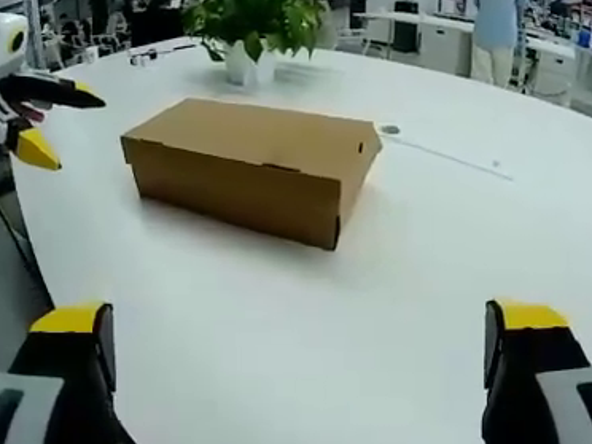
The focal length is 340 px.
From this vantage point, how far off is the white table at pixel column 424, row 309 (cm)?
29.6 centimetres.
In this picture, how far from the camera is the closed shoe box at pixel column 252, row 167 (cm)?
33.4 centimetres.
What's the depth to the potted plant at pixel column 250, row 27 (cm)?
69.8 centimetres.
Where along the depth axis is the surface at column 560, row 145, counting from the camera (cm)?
55.0 centimetres.
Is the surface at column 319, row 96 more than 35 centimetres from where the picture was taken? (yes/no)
Yes.
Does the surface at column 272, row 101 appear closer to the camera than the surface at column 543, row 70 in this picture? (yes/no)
Yes.
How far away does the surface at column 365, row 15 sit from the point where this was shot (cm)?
323.2 centimetres.
